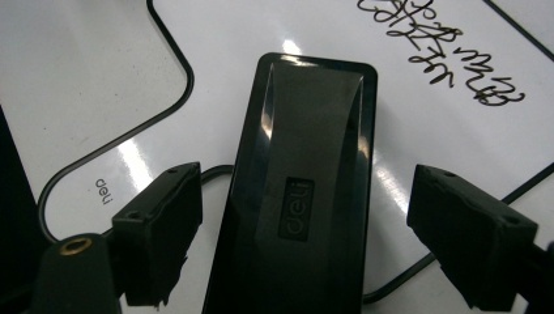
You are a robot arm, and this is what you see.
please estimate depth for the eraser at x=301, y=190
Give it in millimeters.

approximately 98 mm

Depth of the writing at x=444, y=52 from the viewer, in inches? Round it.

approximately 6 in

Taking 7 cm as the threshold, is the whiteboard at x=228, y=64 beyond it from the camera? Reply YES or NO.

YES

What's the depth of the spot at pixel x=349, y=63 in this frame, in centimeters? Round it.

approximately 11 cm

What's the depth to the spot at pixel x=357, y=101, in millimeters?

approximately 108 mm

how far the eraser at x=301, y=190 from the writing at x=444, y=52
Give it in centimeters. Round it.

approximately 11 cm

